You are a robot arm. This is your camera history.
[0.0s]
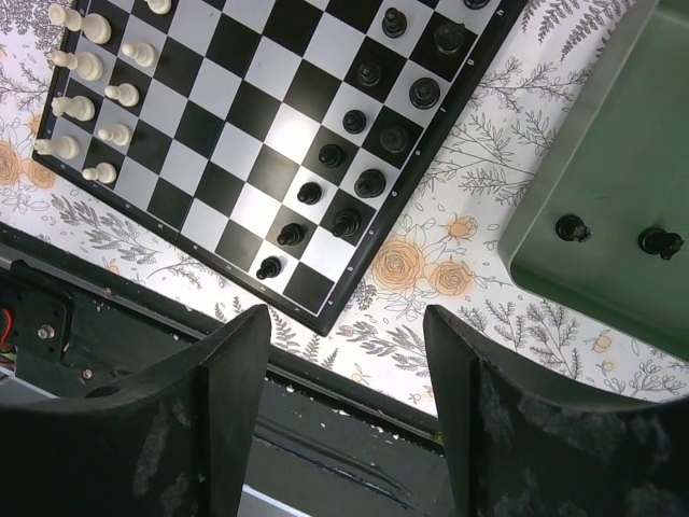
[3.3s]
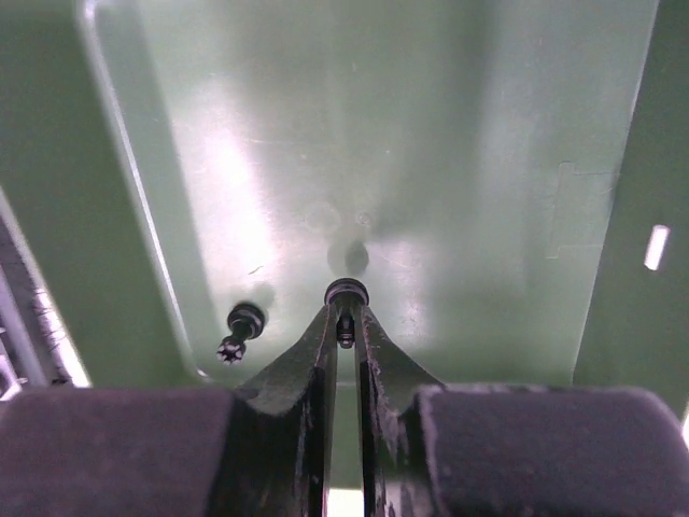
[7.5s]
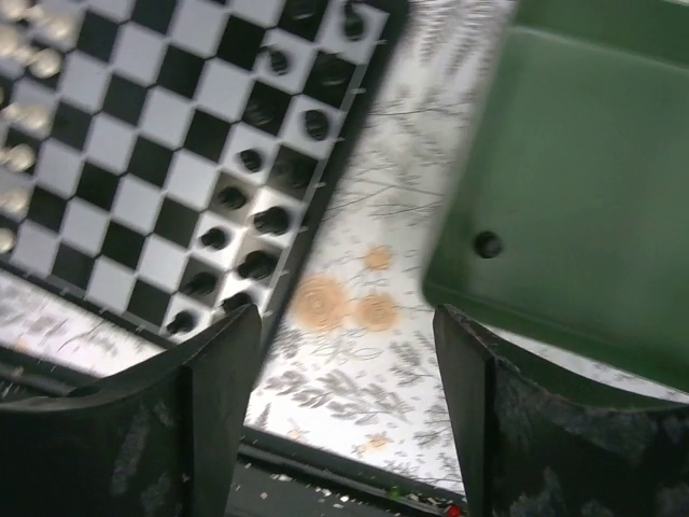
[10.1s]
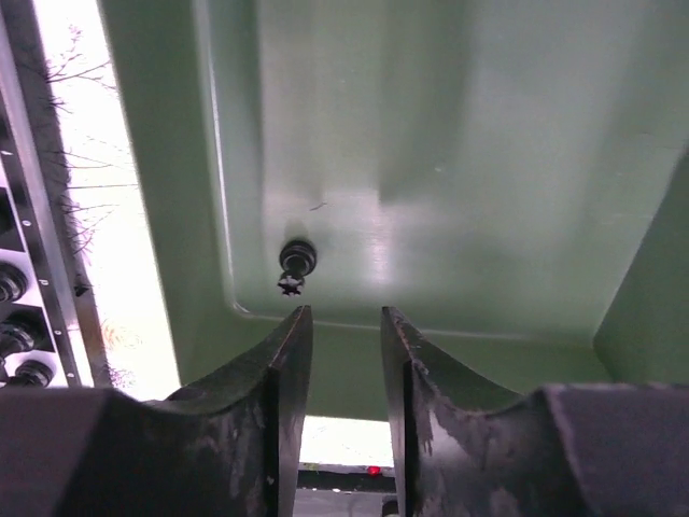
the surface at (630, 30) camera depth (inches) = 5.7
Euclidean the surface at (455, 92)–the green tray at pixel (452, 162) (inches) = 1.1
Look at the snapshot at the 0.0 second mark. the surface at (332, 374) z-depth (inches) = 14.2
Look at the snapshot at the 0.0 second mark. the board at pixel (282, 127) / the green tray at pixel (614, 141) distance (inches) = 8.7
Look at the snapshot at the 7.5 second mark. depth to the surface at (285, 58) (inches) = 10.4
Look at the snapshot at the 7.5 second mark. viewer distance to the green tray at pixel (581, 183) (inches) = 10.6
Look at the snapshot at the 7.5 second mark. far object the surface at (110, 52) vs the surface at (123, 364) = surface at (123, 364)
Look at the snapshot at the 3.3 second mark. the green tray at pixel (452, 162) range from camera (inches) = 6.2
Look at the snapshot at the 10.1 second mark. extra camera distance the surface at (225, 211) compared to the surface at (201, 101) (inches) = 1.1
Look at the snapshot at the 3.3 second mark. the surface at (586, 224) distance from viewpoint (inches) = 6.5
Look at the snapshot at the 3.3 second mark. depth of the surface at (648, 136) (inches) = 5.4
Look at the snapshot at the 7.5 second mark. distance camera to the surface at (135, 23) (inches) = 10.9
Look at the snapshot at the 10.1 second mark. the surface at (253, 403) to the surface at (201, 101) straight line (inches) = 5.2
